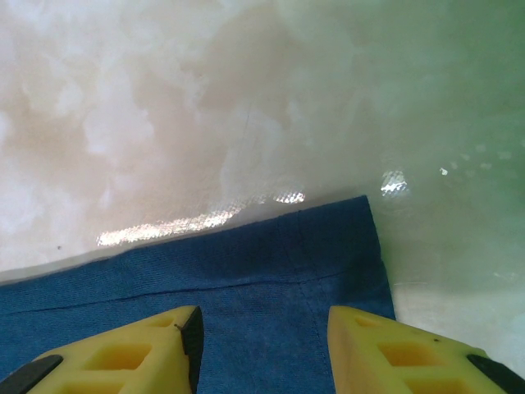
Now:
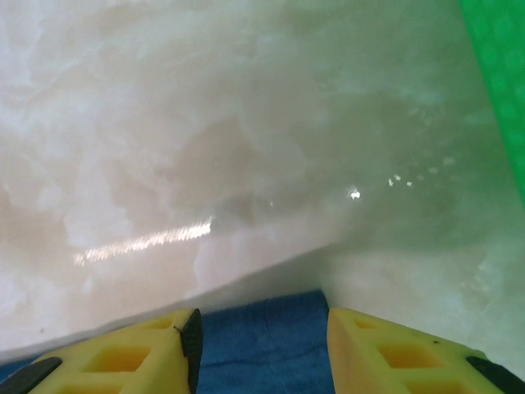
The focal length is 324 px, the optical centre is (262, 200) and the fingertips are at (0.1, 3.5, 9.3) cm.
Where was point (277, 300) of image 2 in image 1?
[313, 211]
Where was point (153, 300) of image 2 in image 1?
[174, 215]
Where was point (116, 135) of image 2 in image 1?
[140, 26]
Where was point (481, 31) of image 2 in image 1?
out of view
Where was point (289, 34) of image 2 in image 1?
out of view
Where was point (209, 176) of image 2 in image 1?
[241, 70]
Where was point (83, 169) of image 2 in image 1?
[104, 66]
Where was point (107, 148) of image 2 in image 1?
[131, 41]
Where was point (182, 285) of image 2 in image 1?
[206, 198]
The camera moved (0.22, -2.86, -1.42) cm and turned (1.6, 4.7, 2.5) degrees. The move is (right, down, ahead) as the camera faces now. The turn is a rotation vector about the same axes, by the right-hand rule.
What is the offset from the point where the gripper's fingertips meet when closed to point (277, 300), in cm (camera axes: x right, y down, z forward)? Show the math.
Same point in image 1: (313, 211)
Lens distortion: small
With the camera's turn undone = (313, 211) rotated by (-1.6, -4.7, -2.5) degrees = (287, 218)
Disparity in y = 218 - 300 = -82 px
Pixels from centre = 218 - 200 = 18 px
Depth = (focal length × move down - pixels from centre × move ahead) / disparity = (324 × (-2.86) - 18 × (-1.42)) / (-82) = (-926.64 - (-25.56)) / (-82) = -901.08 / (-82) = 11.0 cm
Right of the camera = (x - centre x) × depth / focal length = (277 - 262) × 11.0 / 324 = 0.5 cm
Down from the camera = (y - centre y) × depth / focal length = (300 - 200) × 11.0 / 324 = 3.4 cm
Offset = (right, down, depth) - fingertips = (0.5, 3.4, 11.0) - (0.1, 3.5, 9.3) = (0.4, -0.1, 1.7) cm
Between the fingers? no
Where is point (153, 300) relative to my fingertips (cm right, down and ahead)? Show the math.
Same point in image 1: (174, 215)
Lens distortion: small
With the camera's turn undone = (174, 215) rotated by (-1.6, -4.7, -2.5) degrees = (146, 229)
Disparity in y = 229 - 300 = -71 px
Pixels from centre = 229 - 200 = 29 px
Depth = (focal length × move down - pixels from centre × move ahead) / disparity = (324 × (-2.86) - 29 × (-1.42)) / (-71) = (-926.64 - (-41.18)) / (-71) = -885.46 / (-71) = 12.5 cm
Right of the camera = (x - centre x) × depth / focal length = (153 - 262) × 12.5 / 324 = -4.2 cm
Down from the camera = (y - centre y) × depth / focal length = (300 - 200) × 12.5 / 324 = 3.9 cm
Offset = (right, down, depth) - fingertips = (-4.2, 3.9, 12.5) - (0.1, 3.5, 9.3) = (-4.3, 0.4, 3.2) cm
Between the fingers? no
